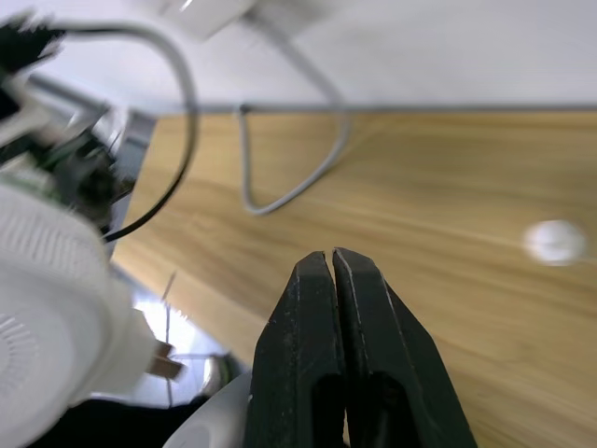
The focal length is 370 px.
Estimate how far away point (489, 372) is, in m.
0.254
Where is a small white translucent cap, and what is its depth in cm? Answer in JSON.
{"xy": [556, 243], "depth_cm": 23.9}
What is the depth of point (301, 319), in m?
0.066
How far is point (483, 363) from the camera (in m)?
0.257
